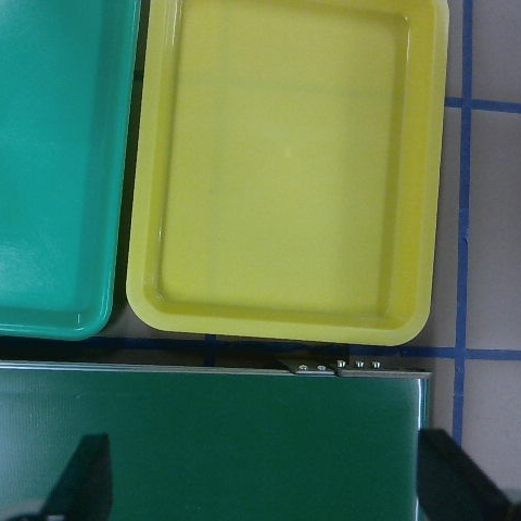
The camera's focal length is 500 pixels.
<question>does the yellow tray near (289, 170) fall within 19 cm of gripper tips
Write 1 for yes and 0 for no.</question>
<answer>0</answer>
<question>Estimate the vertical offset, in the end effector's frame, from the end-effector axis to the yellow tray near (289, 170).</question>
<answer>up by 10.5 cm</answer>
